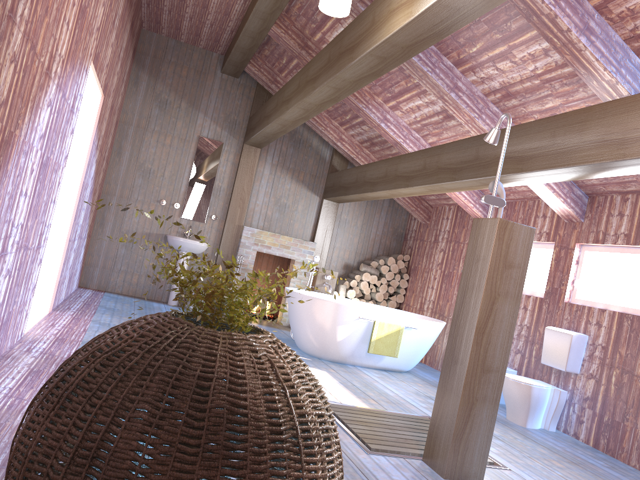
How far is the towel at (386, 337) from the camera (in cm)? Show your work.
Endpoints: (389, 323), (382, 355)
Actual size ≈ 35.2 cm
Size in the image = √((389 − 382)² + (355 − 323)²) = 33 px
Focal length ≈ 550 px
Distance = focal length × actual size ÷ size in the image = 550 × 35.2 ÷ 33 = 586.7 cm
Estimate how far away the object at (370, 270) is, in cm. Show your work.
Endpoints: (360, 265), (379, 273)
Actual size ≈ 31.9 cm
Size in the image = √((379 − 360)² + (273 − 265)²) = 21 px
Distance = focal length × actual size ÷ size in the image = 550 × 31.9 ÷ 21 = 835.5 cm
